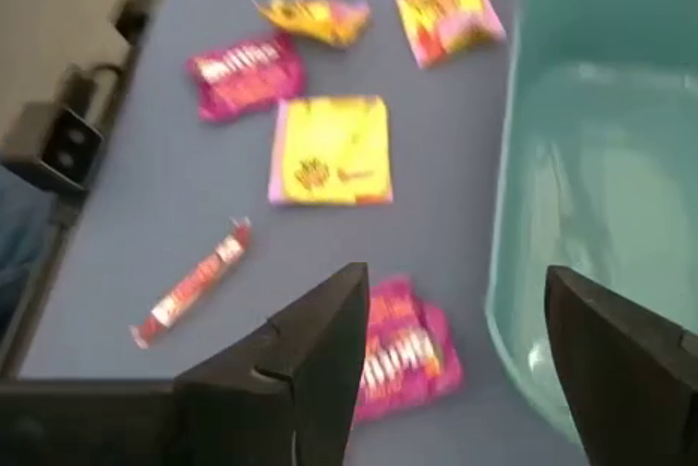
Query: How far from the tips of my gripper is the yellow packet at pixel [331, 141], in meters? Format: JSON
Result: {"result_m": 0.240}
